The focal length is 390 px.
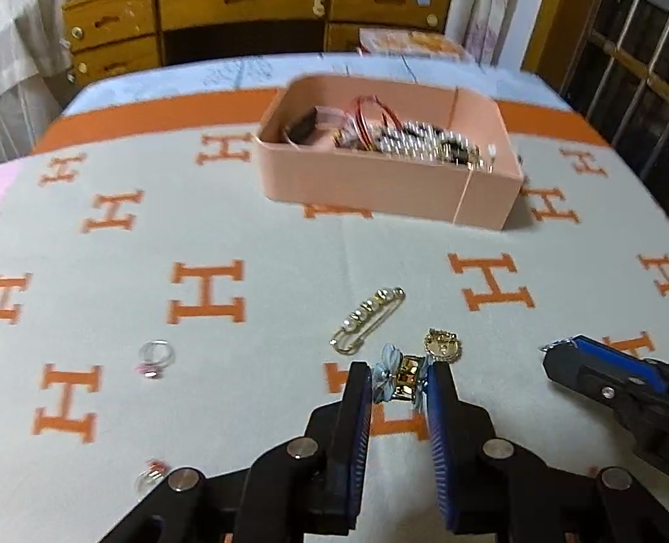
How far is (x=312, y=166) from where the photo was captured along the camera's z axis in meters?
0.243

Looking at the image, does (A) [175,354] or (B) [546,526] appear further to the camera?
(A) [175,354]

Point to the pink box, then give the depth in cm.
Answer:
(389, 184), 24.5 cm

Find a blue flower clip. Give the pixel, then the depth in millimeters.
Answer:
[399,383], 128 millimeters

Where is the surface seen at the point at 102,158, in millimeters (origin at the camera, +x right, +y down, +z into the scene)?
(-221, -104, 308)

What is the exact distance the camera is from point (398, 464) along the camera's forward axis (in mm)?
162

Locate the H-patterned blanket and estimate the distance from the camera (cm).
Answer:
[243, 234], 25.1 cm

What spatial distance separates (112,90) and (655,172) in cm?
91.2

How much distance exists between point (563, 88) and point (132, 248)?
1007 mm

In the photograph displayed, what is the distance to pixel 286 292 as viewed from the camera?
0.222m

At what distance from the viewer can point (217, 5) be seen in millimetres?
870

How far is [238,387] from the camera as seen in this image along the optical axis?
186mm

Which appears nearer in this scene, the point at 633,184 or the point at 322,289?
the point at 322,289

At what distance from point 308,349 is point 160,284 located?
0.102 metres

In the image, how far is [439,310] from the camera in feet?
0.709

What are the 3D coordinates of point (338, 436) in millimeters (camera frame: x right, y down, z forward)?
(0, 39, 86)

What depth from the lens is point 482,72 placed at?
464 millimetres

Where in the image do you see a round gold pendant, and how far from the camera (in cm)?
(444, 348), 19.8 cm

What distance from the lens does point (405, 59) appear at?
0.465 m

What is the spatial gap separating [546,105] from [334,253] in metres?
0.375

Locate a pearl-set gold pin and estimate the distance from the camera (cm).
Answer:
(368,320), 21.0 cm

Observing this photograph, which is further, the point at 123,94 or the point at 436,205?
the point at 123,94
